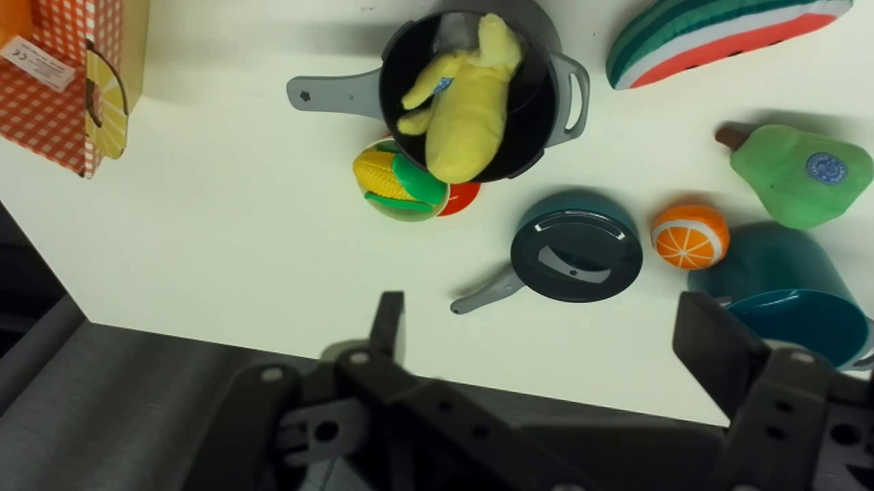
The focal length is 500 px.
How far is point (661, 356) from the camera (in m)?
0.552
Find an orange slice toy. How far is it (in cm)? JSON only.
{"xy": [689, 236], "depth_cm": 39.3}
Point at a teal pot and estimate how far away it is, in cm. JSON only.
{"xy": [799, 321], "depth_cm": 41.4}
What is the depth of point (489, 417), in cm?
9.0
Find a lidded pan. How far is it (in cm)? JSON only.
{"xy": [573, 259], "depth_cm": 44.0}
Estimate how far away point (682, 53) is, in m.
0.300
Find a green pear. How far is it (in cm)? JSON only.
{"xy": [799, 174], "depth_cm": 33.2}
